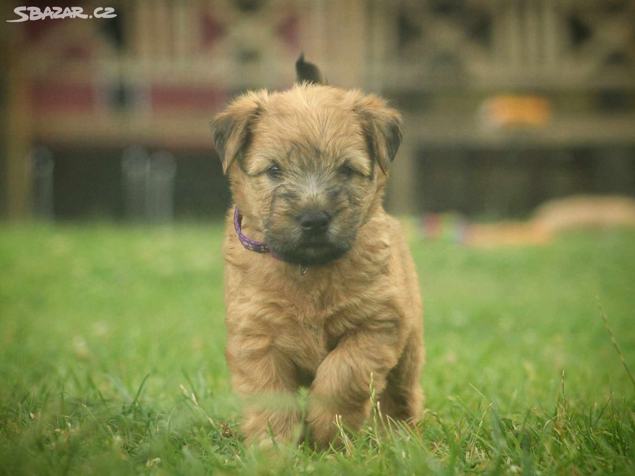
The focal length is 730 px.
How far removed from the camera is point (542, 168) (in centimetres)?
1458

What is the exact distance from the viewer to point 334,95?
9.64 feet

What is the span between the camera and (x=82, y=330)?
5117 millimetres

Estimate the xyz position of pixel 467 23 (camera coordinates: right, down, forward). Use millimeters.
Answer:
(2508, -3595, 12281)

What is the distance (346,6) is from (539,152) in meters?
5.41

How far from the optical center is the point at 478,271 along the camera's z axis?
7.70 m

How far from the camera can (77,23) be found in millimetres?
11602

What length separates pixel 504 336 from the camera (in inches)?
191

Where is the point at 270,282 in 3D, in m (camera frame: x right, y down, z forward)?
(-0.17, 0.16, 2.60)

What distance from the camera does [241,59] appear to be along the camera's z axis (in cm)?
1384

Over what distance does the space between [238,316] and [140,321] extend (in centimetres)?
289

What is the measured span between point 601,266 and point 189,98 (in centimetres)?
861

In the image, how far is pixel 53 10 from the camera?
9.46 feet

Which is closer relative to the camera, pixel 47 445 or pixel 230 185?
pixel 47 445

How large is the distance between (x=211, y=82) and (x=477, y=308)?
27.2 feet

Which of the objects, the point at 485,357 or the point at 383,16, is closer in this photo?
the point at 485,357

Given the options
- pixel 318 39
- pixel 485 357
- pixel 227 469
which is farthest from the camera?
pixel 318 39

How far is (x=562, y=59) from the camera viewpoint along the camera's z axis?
40.3ft

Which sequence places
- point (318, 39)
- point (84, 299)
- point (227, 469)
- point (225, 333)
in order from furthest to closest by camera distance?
point (318, 39) → point (84, 299) → point (225, 333) → point (227, 469)

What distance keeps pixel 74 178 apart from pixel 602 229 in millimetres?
9032

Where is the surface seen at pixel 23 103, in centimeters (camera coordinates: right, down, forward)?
(-456, -210, 1138)

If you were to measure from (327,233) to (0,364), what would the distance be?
2.28 metres

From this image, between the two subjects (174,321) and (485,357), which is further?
(174,321)
